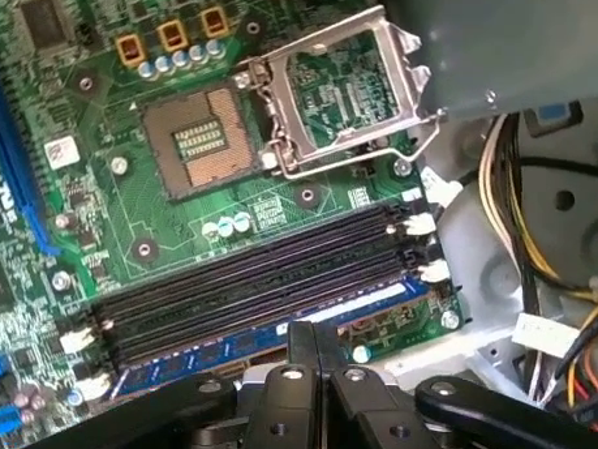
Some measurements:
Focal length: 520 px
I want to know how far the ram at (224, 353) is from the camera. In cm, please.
20.5 cm

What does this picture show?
It shows the inside of a computer, with a black gripper held over a green circuit board.

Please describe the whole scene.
A green motherboard sits inside a grey metal case, with its processor socket uncovered and the metal frame swung open. Below the socket is a row of memory slots, with a blue stick along the lower edge. Bundled wires run down the right side, and a black gripper reaches in from the bottom.

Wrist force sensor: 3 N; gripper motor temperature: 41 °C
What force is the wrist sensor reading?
3 N

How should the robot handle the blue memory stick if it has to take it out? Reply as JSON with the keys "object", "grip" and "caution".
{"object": "blue memory stick", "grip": "open the end clips first, then hold it by its edges and pull straight out", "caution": "avoid static and do not touch the metal contacts"}

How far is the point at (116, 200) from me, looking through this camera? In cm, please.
21.9 cm

